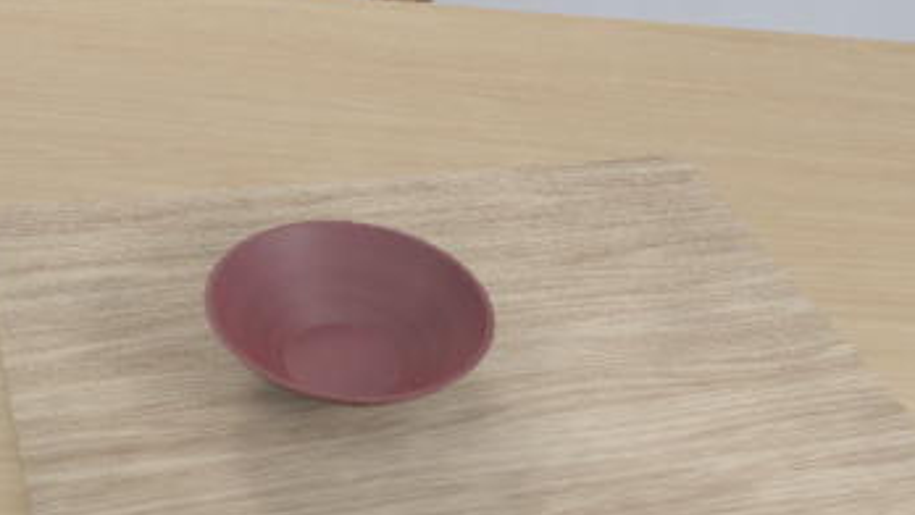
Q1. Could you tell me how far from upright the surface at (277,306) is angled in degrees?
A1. 49

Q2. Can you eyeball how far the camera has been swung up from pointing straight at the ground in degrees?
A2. 55

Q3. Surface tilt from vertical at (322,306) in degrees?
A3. 50

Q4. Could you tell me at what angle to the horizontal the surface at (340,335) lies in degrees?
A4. 2

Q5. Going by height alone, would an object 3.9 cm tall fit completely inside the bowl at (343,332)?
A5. No

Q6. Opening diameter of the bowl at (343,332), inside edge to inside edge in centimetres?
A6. 9.1

